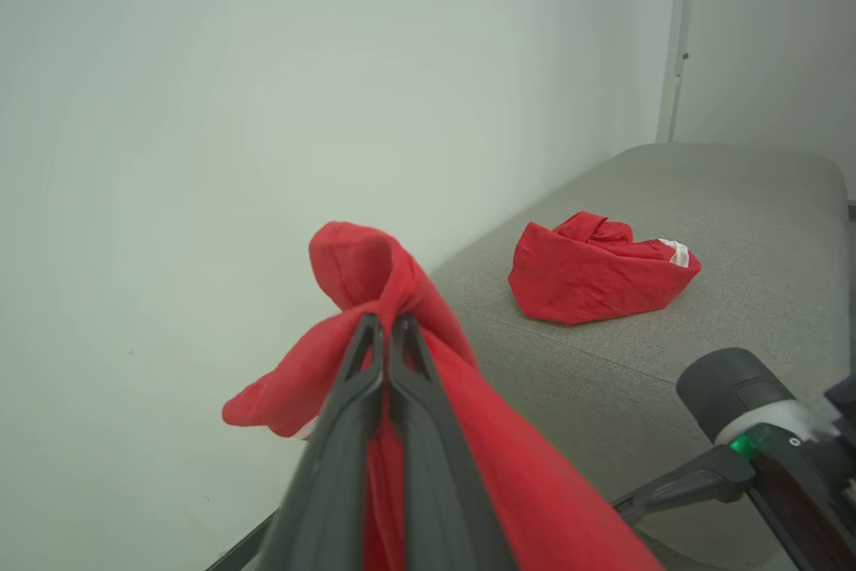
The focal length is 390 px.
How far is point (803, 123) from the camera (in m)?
0.971
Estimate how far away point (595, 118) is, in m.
1.085
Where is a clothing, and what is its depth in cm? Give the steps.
Location: (589, 275)
Edge pixels: (595, 215), (612, 318)
Apparent size = √((612 - 595)² + (318 - 215)²) = 104 px
Physical size ≈ 12.7 cm
Depth = focal length × physical size / apparent size = 390 × 12.7 / 104 = 47.6 cm
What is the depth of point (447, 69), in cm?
65.1
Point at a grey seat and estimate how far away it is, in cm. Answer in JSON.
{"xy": [747, 203], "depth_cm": 65.6}
